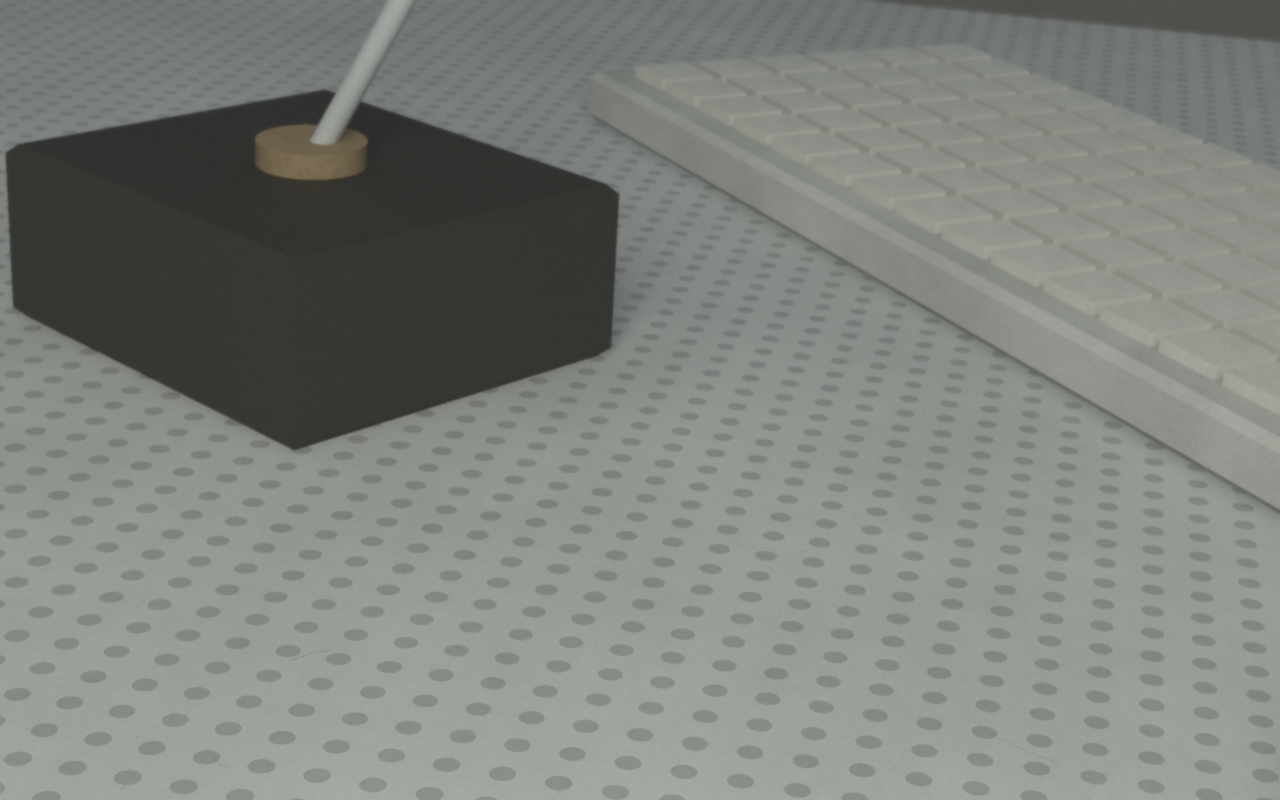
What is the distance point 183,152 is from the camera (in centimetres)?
46.2

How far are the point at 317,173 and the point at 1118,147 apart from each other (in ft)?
0.762

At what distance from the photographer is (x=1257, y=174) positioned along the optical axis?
1.865 ft

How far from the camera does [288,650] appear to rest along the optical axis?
1.142 feet

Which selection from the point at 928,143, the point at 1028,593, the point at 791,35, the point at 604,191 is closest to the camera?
the point at 1028,593

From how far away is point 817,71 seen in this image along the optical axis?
0.643 metres

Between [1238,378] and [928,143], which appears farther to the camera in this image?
[928,143]

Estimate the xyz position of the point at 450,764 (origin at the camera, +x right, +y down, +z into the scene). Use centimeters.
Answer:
(-2.7, 5.1, 32.0)

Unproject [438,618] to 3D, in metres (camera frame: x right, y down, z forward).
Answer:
(-0.032, 0.035, 0.360)

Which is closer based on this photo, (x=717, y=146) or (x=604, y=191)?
(x=604, y=191)

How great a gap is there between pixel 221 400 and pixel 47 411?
0.033 meters

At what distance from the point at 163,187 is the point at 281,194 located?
0.023 m

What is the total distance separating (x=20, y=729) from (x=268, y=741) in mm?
35

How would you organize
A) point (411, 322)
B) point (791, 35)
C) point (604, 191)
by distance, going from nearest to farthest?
1. point (411, 322)
2. point (604, 191)
3. point (791, 35)

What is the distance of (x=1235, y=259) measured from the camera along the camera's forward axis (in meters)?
0.502

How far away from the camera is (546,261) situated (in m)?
0.449

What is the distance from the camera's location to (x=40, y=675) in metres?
0.337

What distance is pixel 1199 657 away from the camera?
1.190ft

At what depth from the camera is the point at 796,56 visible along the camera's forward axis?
2.161 ft

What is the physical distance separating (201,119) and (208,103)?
15.8cm

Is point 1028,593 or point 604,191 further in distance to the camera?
point 604,191

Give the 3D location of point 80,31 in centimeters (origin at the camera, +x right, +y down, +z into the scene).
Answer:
(-17.5, -11.5, 70.9)

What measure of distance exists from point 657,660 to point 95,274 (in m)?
0.161
